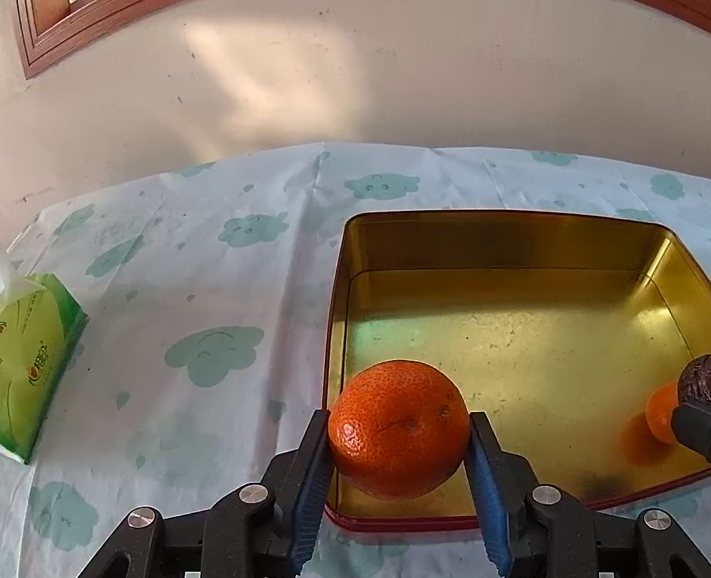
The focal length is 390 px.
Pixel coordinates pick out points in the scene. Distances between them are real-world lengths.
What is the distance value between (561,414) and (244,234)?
270 mm

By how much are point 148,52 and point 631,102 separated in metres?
0.71

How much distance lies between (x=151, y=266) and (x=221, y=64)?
0.34m

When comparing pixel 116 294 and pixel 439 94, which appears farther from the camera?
pixel 439 94

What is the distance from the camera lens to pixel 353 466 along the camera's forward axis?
9.4 centimetres

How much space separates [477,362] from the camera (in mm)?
207

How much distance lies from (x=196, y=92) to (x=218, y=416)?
495mm

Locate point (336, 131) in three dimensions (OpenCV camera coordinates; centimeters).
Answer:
(-3.1, -22.6, 52.3)

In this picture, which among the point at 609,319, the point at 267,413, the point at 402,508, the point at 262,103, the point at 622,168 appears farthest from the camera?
the point at 262,103

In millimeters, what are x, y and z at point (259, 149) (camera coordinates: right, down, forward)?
(-150, -213, 553)

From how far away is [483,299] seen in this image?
0.786 feet

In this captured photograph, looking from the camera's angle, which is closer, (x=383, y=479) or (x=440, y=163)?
(x=383, y=479)

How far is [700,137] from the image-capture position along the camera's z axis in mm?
400

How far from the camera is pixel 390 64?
1.457 ft

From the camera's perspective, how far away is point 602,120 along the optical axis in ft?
1.44

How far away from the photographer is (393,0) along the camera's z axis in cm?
38.2

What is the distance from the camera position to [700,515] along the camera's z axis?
0.12 m

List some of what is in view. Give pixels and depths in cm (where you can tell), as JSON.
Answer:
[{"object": "gold-lined red tin", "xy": [522, 247], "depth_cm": 24.3}, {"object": "green tissue pack", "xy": [14, 372]}]
